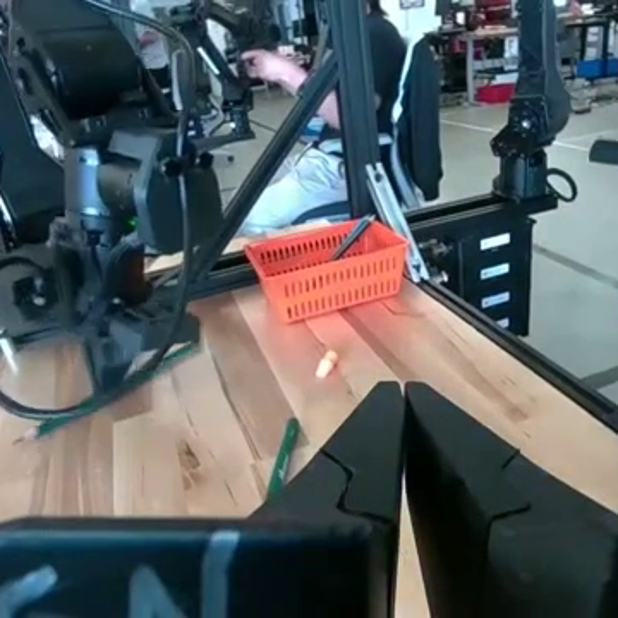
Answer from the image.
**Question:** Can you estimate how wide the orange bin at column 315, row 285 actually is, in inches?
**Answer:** ~5.8 in

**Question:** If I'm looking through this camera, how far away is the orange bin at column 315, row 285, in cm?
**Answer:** ~53.6 cm

